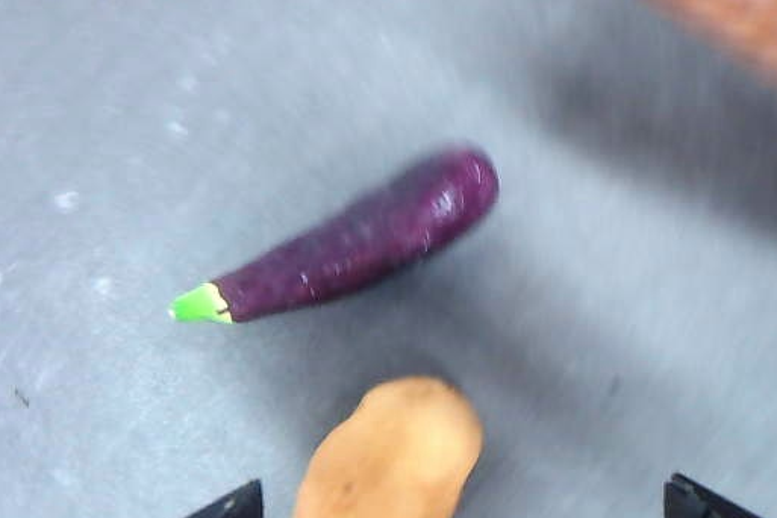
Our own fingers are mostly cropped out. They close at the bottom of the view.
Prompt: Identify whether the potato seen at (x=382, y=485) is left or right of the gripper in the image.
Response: Left.

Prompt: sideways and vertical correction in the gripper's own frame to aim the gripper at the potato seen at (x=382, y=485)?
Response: 0.032 m to the left, 0.065 m down.

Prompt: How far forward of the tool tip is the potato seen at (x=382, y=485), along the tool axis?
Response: 0.115 m.

